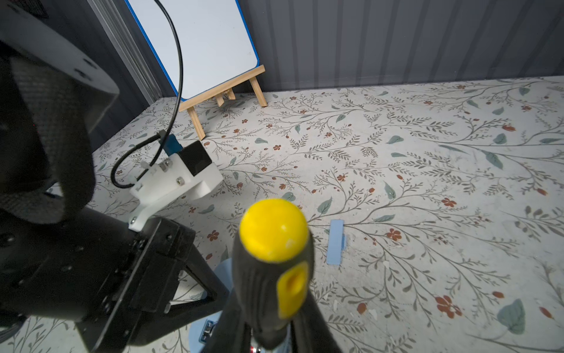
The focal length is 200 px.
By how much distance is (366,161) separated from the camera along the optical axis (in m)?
0.350

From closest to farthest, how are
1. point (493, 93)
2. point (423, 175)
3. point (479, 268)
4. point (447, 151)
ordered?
point (479, 268) < point (423, 175) < point (447, 151) < point (493, 93)

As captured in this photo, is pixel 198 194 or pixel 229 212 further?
pixel 229 212

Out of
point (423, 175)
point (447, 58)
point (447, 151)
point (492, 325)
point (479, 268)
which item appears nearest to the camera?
point (492, 325)

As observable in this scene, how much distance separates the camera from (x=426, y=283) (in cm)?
21.5

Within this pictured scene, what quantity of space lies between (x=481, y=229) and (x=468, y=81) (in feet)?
1.305

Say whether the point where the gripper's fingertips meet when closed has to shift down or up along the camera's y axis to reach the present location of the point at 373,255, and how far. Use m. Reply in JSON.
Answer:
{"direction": "down", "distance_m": 0.045}

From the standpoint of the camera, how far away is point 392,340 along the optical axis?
189 millimetres

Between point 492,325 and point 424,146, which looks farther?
point 424,146

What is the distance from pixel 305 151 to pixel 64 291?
1.168ft

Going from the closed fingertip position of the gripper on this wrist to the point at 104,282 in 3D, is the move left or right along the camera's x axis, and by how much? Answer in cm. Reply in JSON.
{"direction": "left", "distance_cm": 9.9}

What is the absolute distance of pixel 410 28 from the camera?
43.7 cm

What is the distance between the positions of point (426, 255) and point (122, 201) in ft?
1.685

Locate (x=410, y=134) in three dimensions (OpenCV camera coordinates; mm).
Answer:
(262, -68, 376)

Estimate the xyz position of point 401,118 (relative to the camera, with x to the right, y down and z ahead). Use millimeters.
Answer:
(268, -107, 413)

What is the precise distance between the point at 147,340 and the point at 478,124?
1.783 feet

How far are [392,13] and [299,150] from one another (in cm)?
35.3

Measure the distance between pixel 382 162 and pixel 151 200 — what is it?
0.342 meters

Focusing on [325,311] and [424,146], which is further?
[424,146]

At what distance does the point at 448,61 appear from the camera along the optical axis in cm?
44.8

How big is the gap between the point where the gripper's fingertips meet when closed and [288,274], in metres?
0.053

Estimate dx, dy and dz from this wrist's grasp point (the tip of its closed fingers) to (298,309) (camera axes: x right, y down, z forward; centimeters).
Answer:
(0.7, -1.2, -3.5)

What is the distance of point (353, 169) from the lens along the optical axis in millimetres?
344

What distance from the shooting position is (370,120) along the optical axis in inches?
16.85

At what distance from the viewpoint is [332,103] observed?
0.505 m

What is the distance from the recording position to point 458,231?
0.802 ft

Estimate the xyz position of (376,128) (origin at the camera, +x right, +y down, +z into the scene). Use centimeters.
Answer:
(21.2, -8.6, 40.7)
